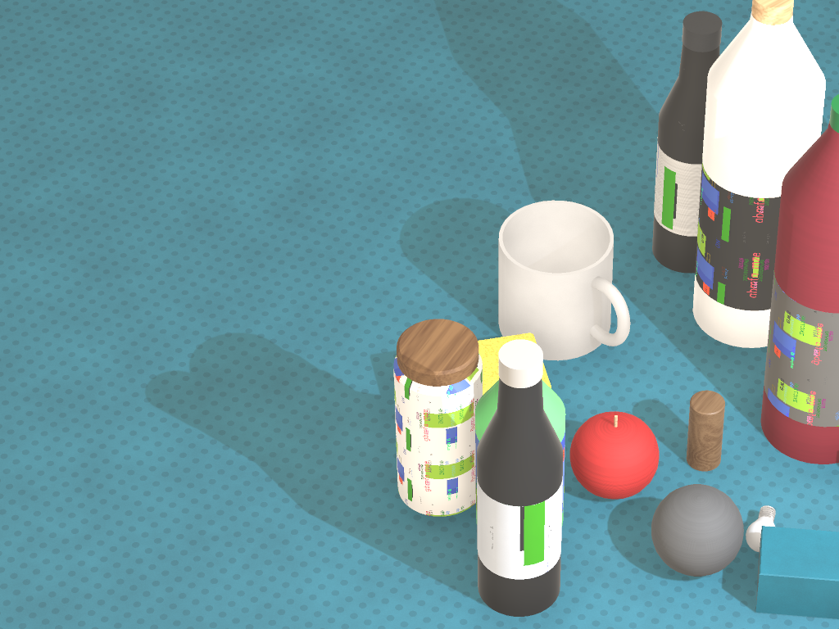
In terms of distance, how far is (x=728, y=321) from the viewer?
2184 mm

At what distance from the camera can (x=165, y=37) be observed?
2.515 meters

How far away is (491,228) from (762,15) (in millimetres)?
379

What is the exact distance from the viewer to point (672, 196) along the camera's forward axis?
7.272 feet

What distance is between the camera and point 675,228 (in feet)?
7.338

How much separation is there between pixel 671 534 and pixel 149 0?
84.6cm

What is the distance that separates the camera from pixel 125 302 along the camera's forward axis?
7.385ft

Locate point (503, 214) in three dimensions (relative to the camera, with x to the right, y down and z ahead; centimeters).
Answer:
(7.0, -8.4, 232.3)

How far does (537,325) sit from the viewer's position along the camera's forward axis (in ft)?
7.116

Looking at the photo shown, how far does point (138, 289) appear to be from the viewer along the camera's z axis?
2262 mm

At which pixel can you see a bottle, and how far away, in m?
(519, 491), 1.907 m

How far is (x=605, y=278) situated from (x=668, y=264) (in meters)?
0.123

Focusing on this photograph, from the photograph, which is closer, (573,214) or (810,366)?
(810,366)

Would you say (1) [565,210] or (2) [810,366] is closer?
(2) [810,366]

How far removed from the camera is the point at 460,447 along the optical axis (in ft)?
6.617

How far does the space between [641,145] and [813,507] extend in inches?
17.44

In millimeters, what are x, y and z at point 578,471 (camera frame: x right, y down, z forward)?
(118, 116, 2056)

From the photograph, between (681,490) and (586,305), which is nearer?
(681,490)
